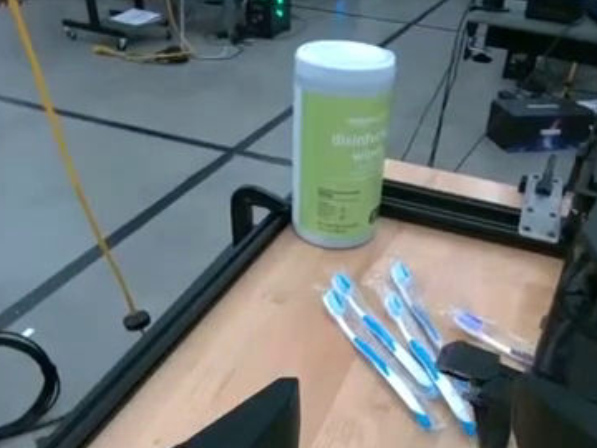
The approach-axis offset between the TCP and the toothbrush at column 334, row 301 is 41.9cm.
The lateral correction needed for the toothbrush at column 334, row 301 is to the left.
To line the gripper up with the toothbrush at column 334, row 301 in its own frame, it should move 3.2cm to the left and 13.2cm down.
